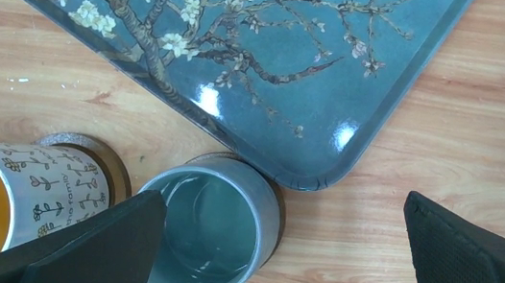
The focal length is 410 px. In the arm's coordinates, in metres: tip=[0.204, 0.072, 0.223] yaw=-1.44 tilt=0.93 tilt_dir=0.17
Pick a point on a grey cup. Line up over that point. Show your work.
Grey cup: pixel (222, 225)
Where the gripper would land: (301, 184)
Error right in the image ≈ -0.067 m
Error up in the image ≈ -0.035 m
Image right, in the arm's axes = (cos(yaw), sin(yaw)) = (cos(-1.44), sin(-1.44)) = (0.130, -0.991)
Image up, in the arm's axes = (-sin(yaw), cos(yaw)) = (0.991, 0.130)
Move = error right × image right + error up × image up = -0.067 × (0.130, -0.991) + (-0.035) × (0.991, 0.130) = (-0.043, 0.062) m
Goal = tip + move = (0.204, 0.072) + (-0.043, 0.062) = (0.161, 0.134) m
Length of the move = √((-0.043)² + 0.062²) = 0.075 m
Lined up before moving (within 0.02 m)? 0.075 ≥ 0.02, so no
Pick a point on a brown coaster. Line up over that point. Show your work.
Brown coaster: pixel (77, 141)
Where the gripper would land: (301, 184)
Error right in the image ≈ -0.197 m
Error up in the image ≈ 0.037 m
Image right, in the arm's axes = (cos(yaw), sin(yaw)) = (cos(-1.44), sin(-1.44)) = (0.130, -0.991)
Image up, in the arm's axes = (-sin(yaw), cos(yaw)) = (0.991, 0.130)
Move = error right × image right + error up × image up = -0.197 × (0.130, -0.991) + 0.037 × (0.991, 0.130) = (0.011, 0.200) m
Goal = tip + move = (0.204, 0.072) + (0.011, 0.200) = (0.215, 0.272) m
Length of the move = √(0.011² + 0.200²) = 0.200 m
Lined up before moving (within 0.02 m)? 0.200 ≥ 0.02, so no
